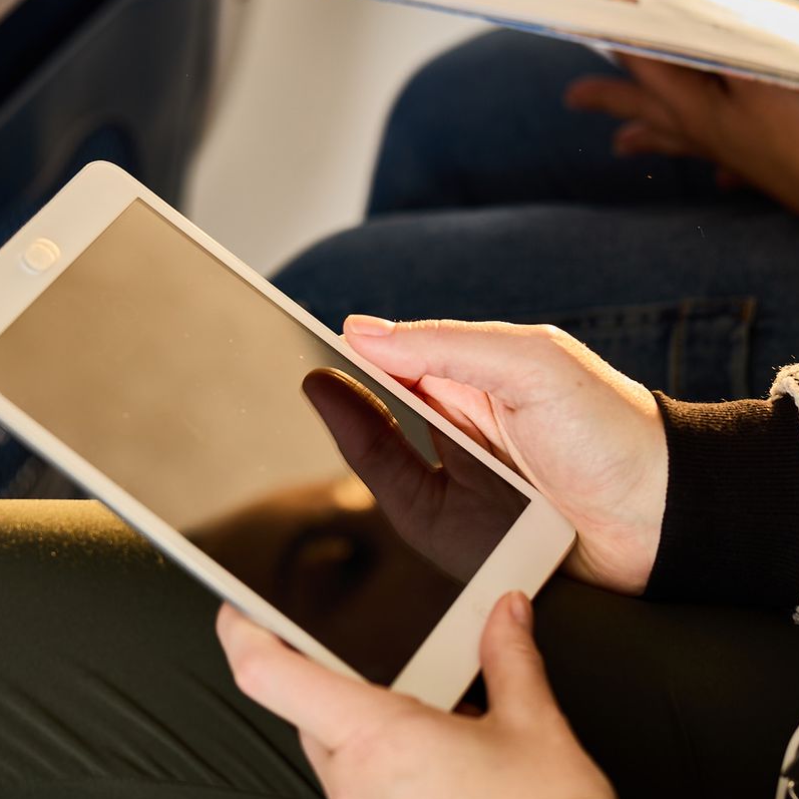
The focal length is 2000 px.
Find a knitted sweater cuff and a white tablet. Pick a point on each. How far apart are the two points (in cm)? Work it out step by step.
Knitted sweater cuff: at (734, 504), depth: about 60.8 cm
White tablet: at (246, 438), depth: about 59.4 cm
Gap in the image plane: about 15.0 cm
Depth gap = 60.8 - 59.4 = 1.4 cm
Total distance = sqrt(gap in the image plane^2 + depth gap^2) = sqrt(15.0^2 + 1.4^2) = 15.1 cm
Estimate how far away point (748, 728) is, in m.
0.60
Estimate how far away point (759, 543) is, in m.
0.61
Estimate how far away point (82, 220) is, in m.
0.60
